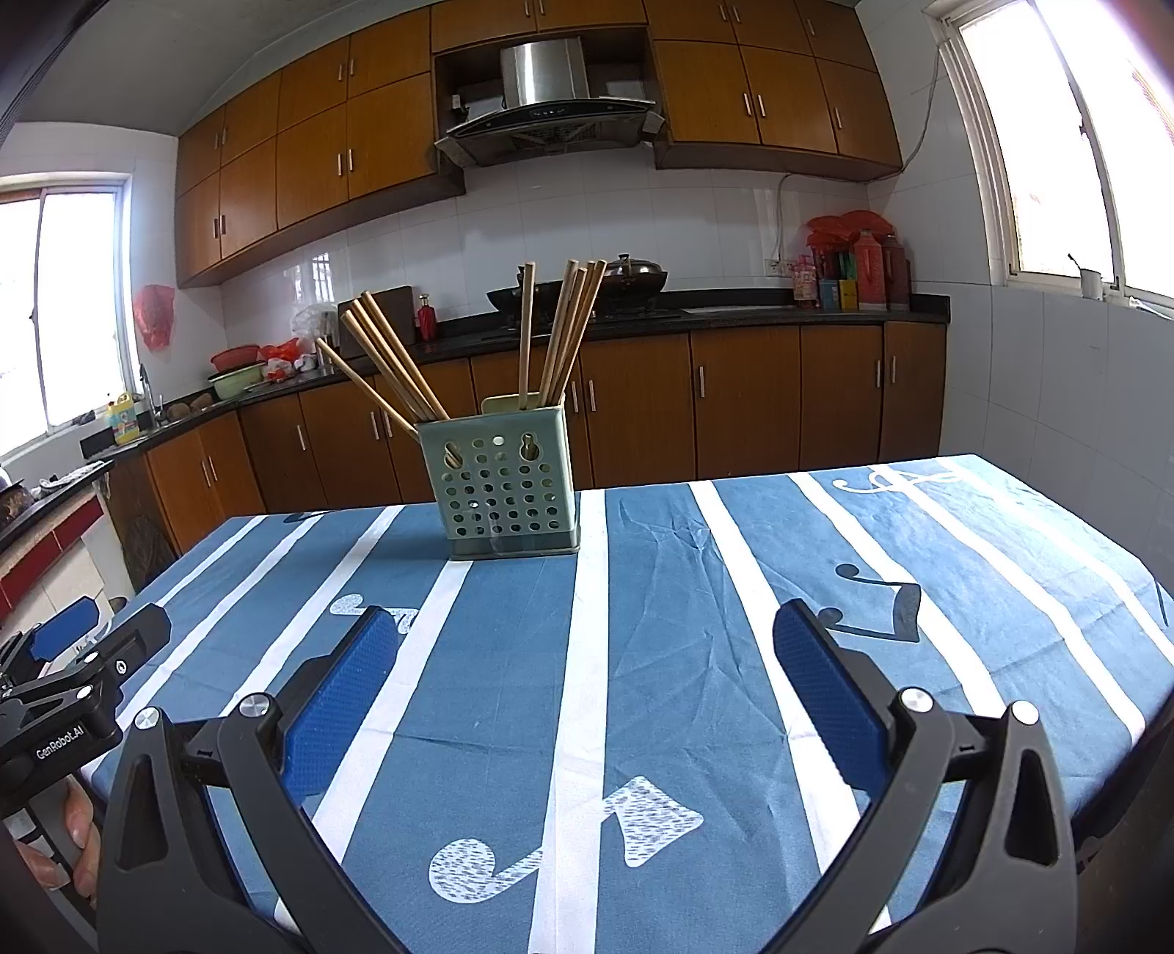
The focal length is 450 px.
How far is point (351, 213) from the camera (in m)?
1.572
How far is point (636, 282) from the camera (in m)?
1.551
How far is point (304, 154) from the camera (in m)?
1.309
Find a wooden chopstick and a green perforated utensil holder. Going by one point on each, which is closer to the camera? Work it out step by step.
Wooden chopstick: at (417, 379), depth ≈ 34.5 cm
Green perforated utensil holder: at (499, 468), depth ≈ 39.1 cm
Depths: 34.5 < 39.1
Answer: wooden chopstick
